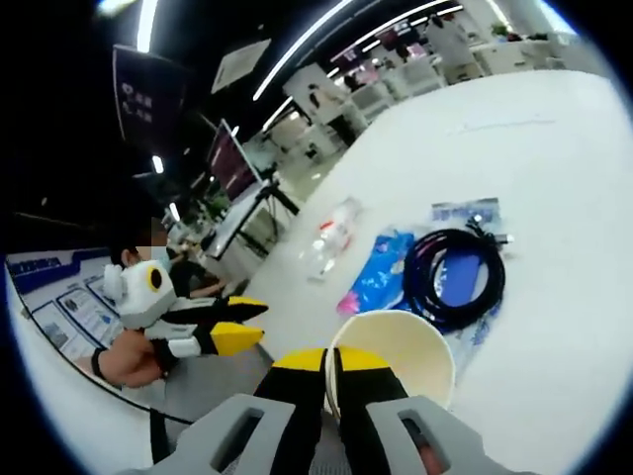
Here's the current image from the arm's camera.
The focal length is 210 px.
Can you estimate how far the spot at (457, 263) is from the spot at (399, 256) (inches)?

3.0 in

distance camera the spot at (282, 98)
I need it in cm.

399.1 cm

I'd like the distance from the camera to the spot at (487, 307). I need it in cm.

14.1 cm

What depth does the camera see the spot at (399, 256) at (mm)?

249 mm

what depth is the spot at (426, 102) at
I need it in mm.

636 mm

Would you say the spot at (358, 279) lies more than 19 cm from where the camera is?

yes

